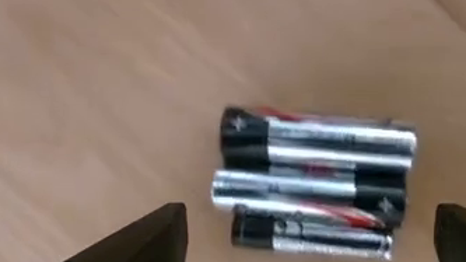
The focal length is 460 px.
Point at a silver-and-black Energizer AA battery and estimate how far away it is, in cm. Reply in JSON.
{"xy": [269, 136], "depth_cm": 11.3}
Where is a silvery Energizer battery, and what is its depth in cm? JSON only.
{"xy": [269, 233], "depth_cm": 11.6}
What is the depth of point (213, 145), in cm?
12.8
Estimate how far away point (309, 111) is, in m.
0.12
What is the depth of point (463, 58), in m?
0.12
